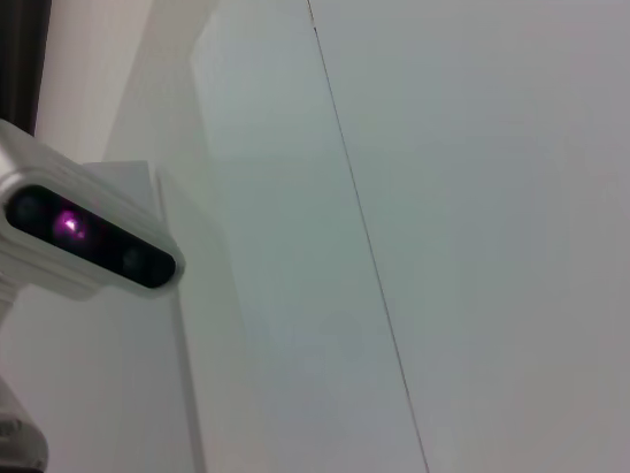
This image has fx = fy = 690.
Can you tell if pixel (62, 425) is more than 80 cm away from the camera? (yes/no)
yes
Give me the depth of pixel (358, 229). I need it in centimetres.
approximately 65.9 cm
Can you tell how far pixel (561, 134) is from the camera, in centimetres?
approximately 44.1 cm
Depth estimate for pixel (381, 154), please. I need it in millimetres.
approximately 616 mm
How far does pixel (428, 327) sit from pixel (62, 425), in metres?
approximately 0.922 m
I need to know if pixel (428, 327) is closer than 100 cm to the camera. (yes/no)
yes
